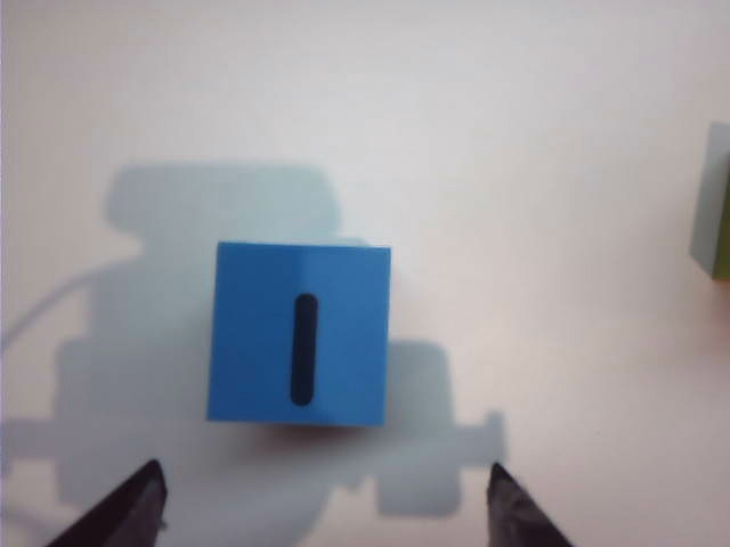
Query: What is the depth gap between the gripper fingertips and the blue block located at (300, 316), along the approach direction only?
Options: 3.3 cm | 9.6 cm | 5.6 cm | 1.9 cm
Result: 5.6 cm
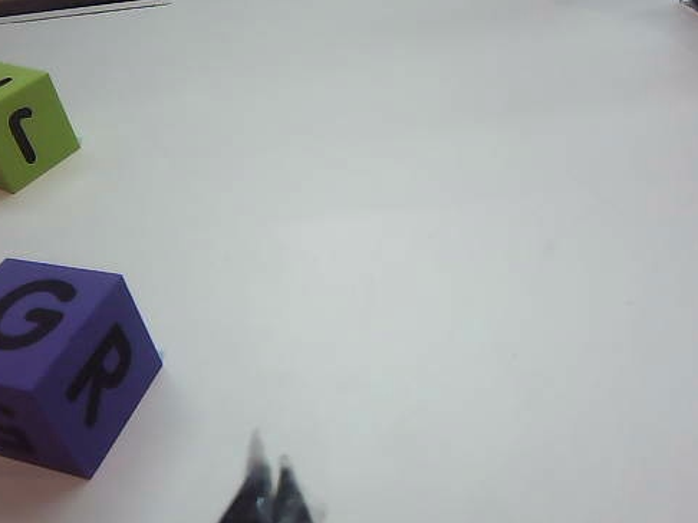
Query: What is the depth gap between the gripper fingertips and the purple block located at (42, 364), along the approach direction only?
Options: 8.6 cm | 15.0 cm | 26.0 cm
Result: 8.6 cm
